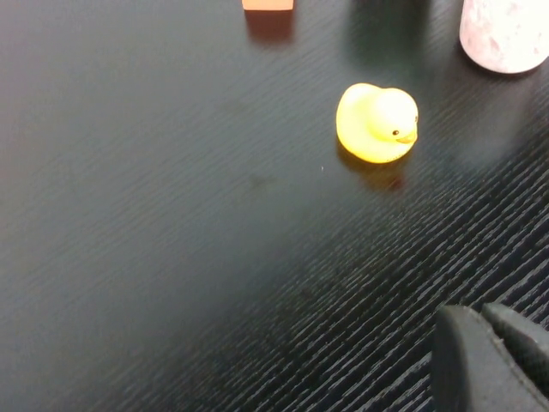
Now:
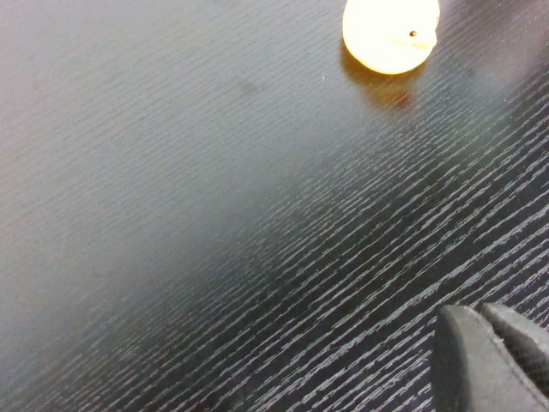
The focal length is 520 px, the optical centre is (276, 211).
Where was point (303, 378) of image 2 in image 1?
out of view
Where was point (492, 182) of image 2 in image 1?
[477, 255]
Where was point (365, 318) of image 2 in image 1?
[372, 385]
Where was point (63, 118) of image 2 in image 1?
[99, 217]
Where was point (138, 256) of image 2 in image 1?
[167, 337]
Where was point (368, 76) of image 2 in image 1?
[361, 166]
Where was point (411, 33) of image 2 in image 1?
[394, 132]
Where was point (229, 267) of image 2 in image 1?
[247, 343]
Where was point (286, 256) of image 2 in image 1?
[298, 331]
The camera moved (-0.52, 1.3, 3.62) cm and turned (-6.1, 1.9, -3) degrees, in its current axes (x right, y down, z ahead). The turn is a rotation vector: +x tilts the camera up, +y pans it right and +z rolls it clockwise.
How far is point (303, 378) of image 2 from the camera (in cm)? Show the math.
Match in image 1: out of view, so can't triangulate
Depth ≈ 22.7 cm
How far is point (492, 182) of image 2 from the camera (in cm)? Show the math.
Match in image 1: (477, 255)
Lens distortion: small
Without the rotation = (477, 255) rotated by (6.1, -1.9, 3) degrees = (456, 209)
Parallax in x = 456 - 492 = -36 px
Pixels from centre = 456 - 276 = 180 px
Depth = (focal length * move right - pixels from centre * move ahead) / parallax = (520 * (-0.52) - 180 * 3.62) / (-36) = (-270.4 - 651.6) / (-36) = -922 / (-36) = 25.6 cm
